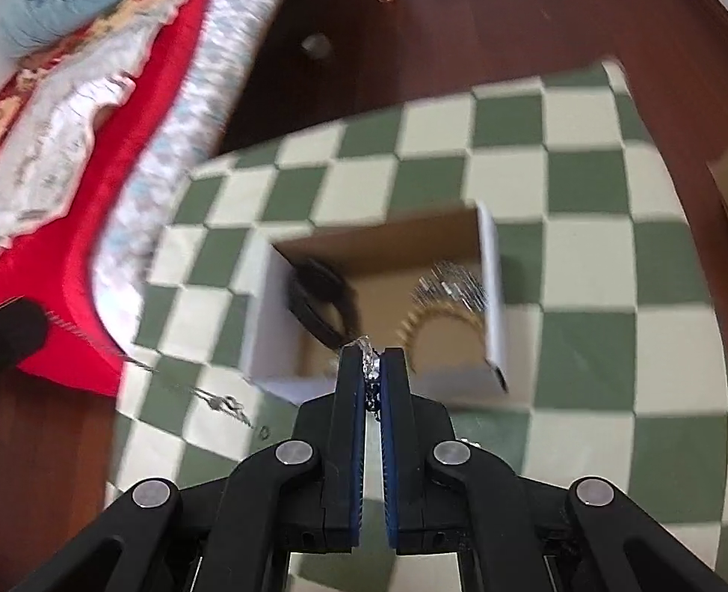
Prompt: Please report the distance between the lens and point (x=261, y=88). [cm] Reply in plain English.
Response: It's 146 cm away.

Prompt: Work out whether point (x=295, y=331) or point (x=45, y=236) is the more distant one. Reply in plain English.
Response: It's point (x=45, y=236).

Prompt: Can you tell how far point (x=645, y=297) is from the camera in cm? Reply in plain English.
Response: It's 31 cm away.

